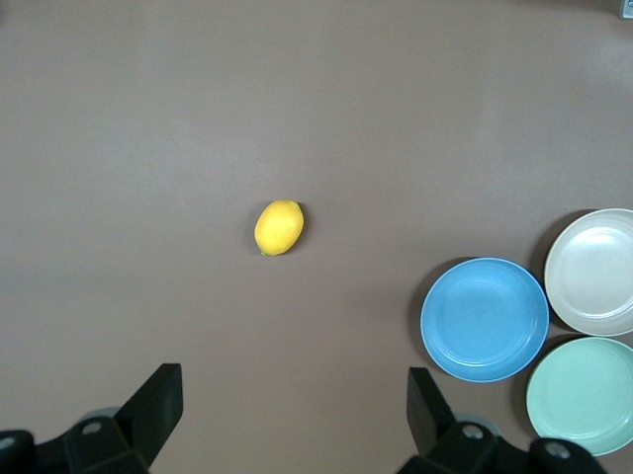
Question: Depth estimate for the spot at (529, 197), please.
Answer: In this image, the depth of the spot at (529, 197) is roughly 58.5 cm.

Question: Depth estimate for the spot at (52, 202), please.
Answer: In this image, the depth of the spot at (52, 202) is roughly 58.8 cm.

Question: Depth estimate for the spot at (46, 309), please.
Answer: In this image, the depth of the spot at (46, 309) is roughly 60.2 cm.

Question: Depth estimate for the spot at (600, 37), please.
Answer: In this image, the depth of the spot at (600, 37) is roughly 56.3 cm.

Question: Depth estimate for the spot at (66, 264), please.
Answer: In this image, the depth of the spot at (66, 264) is roughly 59.5 cm.

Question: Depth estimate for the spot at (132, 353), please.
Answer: In this image, the depth of the spot at (132, 353) is roughly 60.5 cm.

